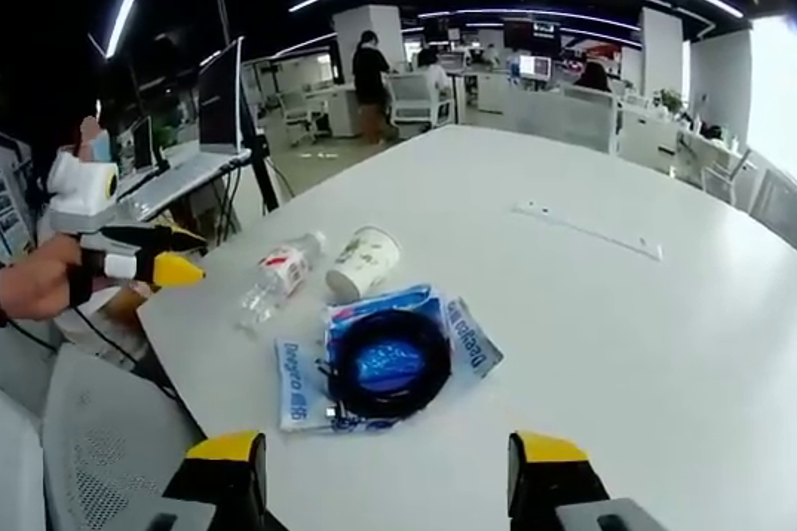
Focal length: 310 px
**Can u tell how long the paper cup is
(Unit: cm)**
10.0

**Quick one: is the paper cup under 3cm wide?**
no

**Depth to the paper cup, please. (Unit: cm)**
36.1

